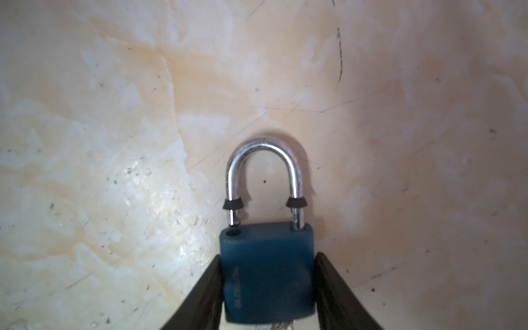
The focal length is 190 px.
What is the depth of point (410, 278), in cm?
10.4
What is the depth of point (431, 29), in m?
0.094
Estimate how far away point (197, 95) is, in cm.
9.1
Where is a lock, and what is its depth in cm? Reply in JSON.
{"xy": [266, 252], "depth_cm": 8.3}
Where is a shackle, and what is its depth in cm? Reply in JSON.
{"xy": [270, 143], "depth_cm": 8.9}
